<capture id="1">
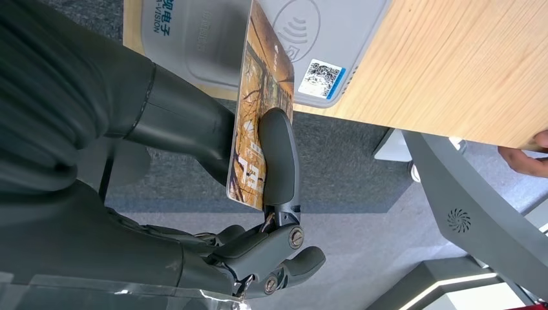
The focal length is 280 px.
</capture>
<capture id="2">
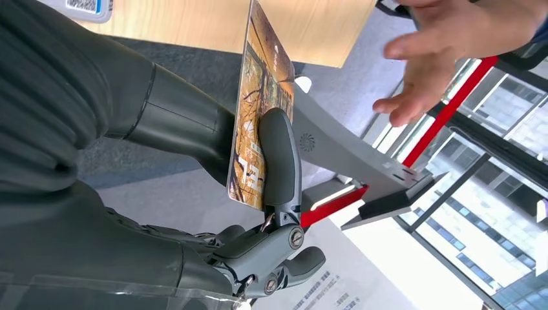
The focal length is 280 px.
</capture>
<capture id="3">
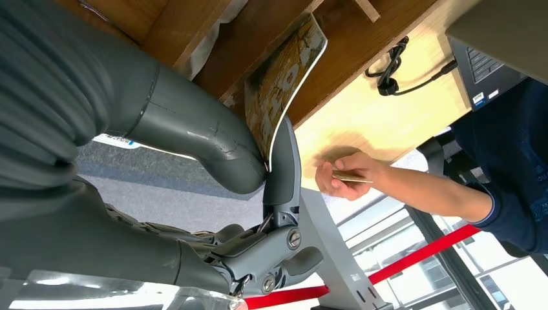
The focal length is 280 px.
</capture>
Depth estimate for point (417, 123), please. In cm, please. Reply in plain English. About 43.4 cm from the camera.
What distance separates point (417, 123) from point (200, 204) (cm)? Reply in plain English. I get 191.7 cm.
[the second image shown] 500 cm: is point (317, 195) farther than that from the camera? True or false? false
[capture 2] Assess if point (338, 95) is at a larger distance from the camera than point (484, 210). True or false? false
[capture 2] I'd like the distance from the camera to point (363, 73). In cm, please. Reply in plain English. Approximately 236.2 cm.
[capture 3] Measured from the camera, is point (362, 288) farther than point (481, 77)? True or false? true
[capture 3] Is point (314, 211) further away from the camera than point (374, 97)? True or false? true
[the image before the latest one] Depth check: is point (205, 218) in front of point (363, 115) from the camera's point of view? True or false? true
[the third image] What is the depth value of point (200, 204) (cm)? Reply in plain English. Close to 213.4 cm.
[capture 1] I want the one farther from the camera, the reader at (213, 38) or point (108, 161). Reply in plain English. Probably point (108, 161).
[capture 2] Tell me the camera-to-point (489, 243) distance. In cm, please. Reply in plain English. 299.7 cm from the camera.
